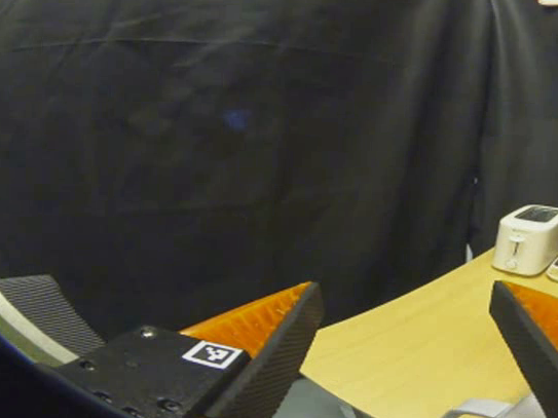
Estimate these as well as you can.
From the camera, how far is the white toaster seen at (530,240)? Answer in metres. 0.514m
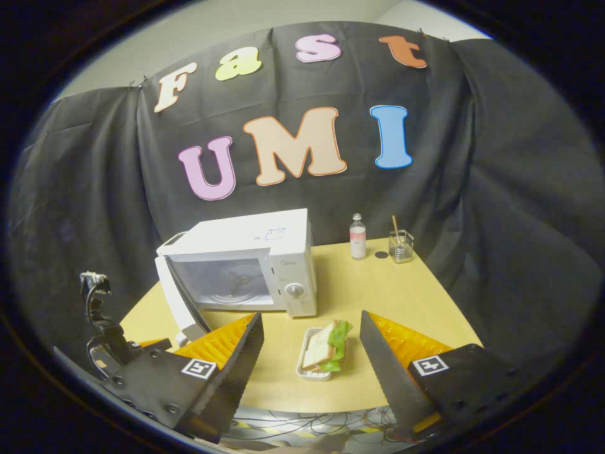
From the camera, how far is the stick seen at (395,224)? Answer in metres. 0.746m
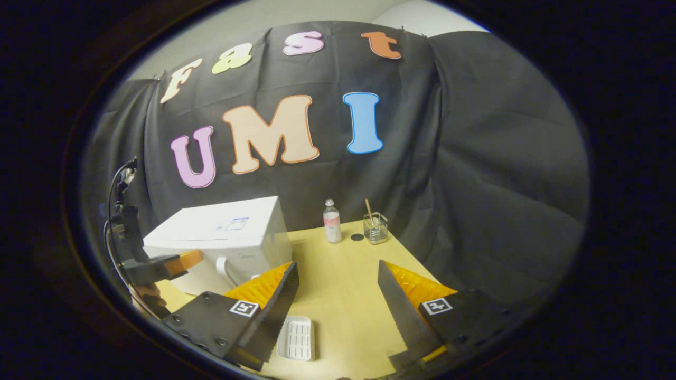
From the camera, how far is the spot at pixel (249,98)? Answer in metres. 0.516m
